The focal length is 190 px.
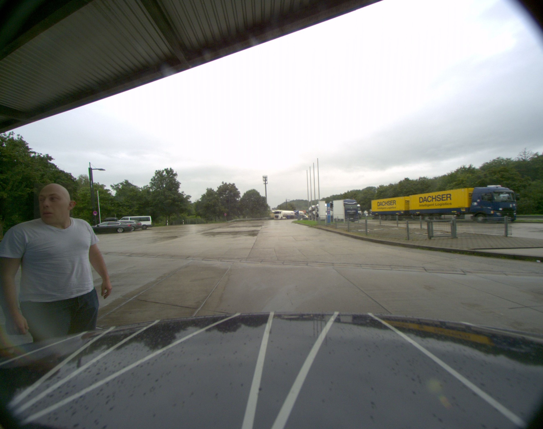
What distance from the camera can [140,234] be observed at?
20047 mm

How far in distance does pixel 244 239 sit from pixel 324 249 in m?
6.30

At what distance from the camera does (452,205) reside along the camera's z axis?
23284mm

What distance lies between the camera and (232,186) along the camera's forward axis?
199 ft

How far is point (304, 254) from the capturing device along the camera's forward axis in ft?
25.6

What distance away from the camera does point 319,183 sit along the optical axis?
29123 mm

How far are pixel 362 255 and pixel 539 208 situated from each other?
4626cm

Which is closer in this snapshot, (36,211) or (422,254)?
(36,211)

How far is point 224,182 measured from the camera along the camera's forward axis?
6202 cm

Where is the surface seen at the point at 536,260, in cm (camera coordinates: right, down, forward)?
(745, 123, 538)

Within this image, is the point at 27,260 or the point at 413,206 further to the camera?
the point at 413,206

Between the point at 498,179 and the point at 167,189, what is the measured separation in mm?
63124

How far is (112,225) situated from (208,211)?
3280 cm

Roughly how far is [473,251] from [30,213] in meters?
10.5

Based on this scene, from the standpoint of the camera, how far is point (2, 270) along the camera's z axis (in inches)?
49.9

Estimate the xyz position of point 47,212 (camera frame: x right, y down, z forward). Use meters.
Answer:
(-1.70, -0.03, 1.44)

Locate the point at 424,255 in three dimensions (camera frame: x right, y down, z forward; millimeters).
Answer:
(5713, 1444, 7184)

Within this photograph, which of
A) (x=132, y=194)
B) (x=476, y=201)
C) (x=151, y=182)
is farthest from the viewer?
(x=151, y=182)

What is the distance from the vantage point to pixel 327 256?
7.31m

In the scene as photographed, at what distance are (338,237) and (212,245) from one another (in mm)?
8181

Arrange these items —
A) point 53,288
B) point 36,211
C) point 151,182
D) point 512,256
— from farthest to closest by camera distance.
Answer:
point 151,182
point 512,256
point 53,288
point 36,211

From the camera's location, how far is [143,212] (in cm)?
4148

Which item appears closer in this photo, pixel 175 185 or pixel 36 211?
pixel 36 211
